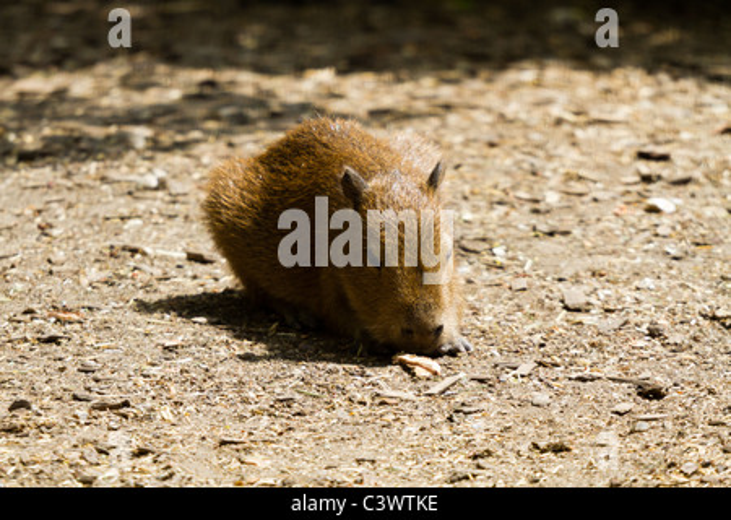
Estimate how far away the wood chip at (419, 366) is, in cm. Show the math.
Edges: (392, 361), (441, 370)
Real span: about 28.2 cm
Apparent span = sqrt((441 - 392)^2 + (370 - 361)^2) = 50 px
Focal length: about 950 px
Distance from the camera = focal length * real span / apparent span = 950 * 28.2 / 50 = 535.8 cm
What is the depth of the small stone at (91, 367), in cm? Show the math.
Edges: (78, 367), (101, 367)
Real span: about 12.9 cm
Apparent span = 101 - 78 = 23 px
Distance from the camera = focal length * real span / apparent span = 950 * 12.9 / 23 = 532.8 cm
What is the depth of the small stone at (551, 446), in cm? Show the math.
Edges: (531, 448), (570, 447)
Real span: about 18.7 cm
Apparent span = sqrt((570 - 531)^2 + (448 - 447)^2) = 39 px
Distance from the camera = focal length * real span / apparent span = 950 * 18.7 / 39 = 455.5 cm
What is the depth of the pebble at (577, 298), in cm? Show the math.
Edges: (561, 299), (588, 299)
Real span: about 17.5 cm
Apparent span = 588 - 561 = 27 px
Distance from the camera = focal length * real span / apparent span = 950 * 17.5 / 27 = 615.7 cm
